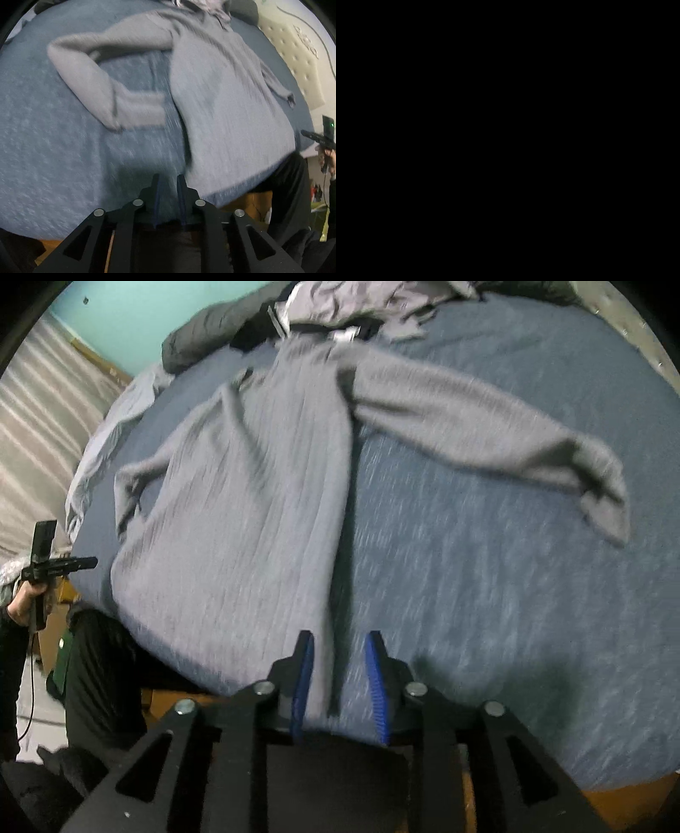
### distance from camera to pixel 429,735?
Looks like 0.056 meters.

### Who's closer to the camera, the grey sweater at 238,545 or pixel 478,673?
Pixel 478,673 is nearer.

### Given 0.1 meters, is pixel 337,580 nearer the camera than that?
Nope

